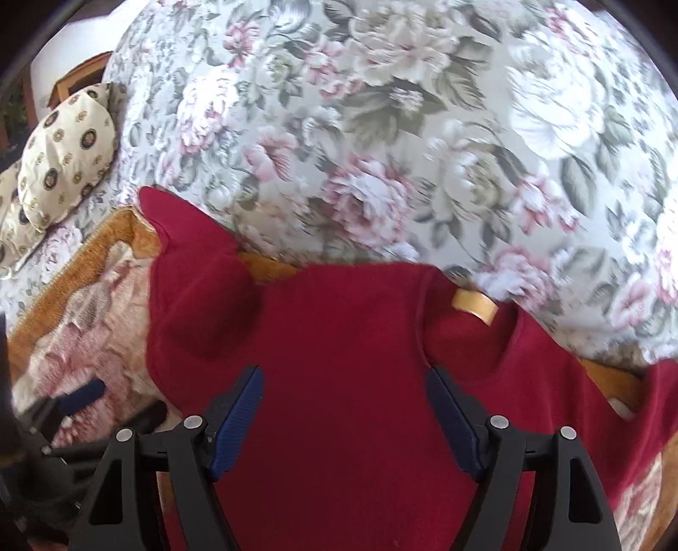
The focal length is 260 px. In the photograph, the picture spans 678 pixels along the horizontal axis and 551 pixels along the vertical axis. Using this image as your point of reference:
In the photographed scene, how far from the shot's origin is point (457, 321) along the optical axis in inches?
7.53

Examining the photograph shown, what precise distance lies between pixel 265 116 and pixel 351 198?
0.121 meters

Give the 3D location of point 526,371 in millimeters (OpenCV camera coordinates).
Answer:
(139, 57, 158)

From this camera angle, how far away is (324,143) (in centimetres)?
19.8

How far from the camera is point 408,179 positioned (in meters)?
0.187

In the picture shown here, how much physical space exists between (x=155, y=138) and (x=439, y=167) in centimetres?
37.2

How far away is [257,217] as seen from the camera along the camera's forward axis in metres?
0.268

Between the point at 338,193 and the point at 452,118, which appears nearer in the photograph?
the point at 452,118

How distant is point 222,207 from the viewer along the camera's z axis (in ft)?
0.914

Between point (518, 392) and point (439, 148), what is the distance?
7.37 inches

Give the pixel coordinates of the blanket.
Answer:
(85,305)

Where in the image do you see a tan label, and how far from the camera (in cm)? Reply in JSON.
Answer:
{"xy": [474, 305], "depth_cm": 19.4}

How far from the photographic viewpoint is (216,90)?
0.207 m

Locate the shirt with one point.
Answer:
[339, 339]

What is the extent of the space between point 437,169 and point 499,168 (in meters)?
0.048

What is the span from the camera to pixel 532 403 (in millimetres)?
141

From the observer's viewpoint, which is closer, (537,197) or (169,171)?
(537,197)

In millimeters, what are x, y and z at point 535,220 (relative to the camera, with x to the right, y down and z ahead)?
(150, -58, 157)

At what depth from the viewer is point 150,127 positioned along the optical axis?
0.827 ft
